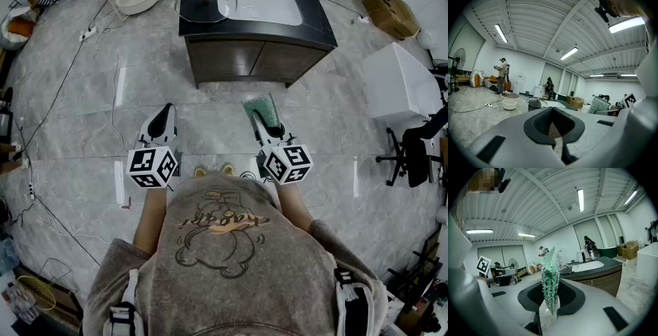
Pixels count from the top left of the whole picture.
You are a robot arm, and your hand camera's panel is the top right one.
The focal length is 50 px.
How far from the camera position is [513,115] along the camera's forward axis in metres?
1.04

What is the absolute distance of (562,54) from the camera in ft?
8.53

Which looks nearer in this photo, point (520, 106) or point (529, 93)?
point (520, 106)

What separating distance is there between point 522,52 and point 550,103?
375.9cm

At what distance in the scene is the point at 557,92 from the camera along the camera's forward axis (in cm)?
397.1

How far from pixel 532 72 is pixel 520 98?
181.2cm

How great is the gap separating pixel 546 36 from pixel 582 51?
1711 mm

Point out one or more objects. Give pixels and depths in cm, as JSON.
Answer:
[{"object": "lid", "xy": [537, 102], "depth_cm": 71.1}]

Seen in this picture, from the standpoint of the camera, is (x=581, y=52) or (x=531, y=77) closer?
(x=581, y=52)

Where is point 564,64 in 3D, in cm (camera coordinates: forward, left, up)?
(374.0, -88.0, 150.4)

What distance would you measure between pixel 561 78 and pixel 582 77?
8.888 feet

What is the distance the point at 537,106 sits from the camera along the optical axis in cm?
57.7

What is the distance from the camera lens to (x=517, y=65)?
273.7 cm

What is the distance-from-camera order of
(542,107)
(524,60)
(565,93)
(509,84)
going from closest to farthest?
(542,107) → (509,84) → (524,60) → (565,93)

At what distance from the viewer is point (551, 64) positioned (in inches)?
145.45

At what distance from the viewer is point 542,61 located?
336.5 centimetres

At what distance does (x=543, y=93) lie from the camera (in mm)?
3007

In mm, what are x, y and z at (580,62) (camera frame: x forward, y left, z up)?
(2494, -1532, 1222)
